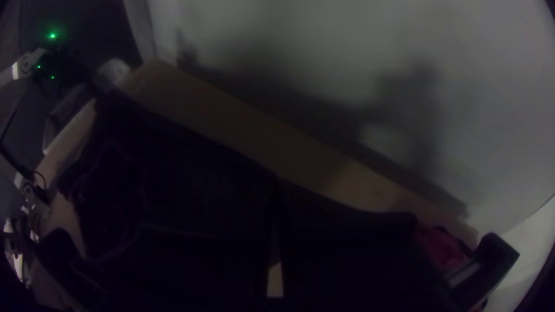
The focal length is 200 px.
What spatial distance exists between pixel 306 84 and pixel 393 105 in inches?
8.58

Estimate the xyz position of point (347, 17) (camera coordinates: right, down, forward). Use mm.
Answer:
(130, -214, 309)

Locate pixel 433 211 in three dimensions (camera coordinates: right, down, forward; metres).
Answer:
(0.319, 0.163, 0.288)

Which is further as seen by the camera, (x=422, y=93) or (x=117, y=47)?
(x=117, y=47)

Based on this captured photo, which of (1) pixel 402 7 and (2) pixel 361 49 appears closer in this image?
(1) pixel 402 7

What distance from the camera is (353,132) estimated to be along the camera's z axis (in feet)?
1.61

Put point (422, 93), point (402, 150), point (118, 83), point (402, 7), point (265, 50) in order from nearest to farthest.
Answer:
1. point (402, 7)
2. point (422, 93)
3. point (402, 150)
4. point (265, 50)
5. point (118, 83)

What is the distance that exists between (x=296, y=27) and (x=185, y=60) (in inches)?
22.78

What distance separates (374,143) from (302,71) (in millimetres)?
259

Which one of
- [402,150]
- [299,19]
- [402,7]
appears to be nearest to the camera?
[402,7]

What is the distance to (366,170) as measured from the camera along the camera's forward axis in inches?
14.25

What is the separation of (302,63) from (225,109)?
21.5cm

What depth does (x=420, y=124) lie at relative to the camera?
0.35 m

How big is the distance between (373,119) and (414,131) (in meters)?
0.10

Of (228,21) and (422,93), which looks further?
(228,21)

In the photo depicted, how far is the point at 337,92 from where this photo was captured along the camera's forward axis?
44.2cm

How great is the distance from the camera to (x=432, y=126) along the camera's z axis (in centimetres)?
33.2

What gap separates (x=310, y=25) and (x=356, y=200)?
0.35m

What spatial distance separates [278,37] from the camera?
17.11 inches

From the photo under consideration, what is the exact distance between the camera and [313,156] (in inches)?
15.11

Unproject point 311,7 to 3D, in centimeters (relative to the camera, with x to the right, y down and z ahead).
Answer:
(6.6, -25.0, 33.5)

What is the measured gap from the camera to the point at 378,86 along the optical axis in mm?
368

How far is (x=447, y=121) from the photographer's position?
0.986ft
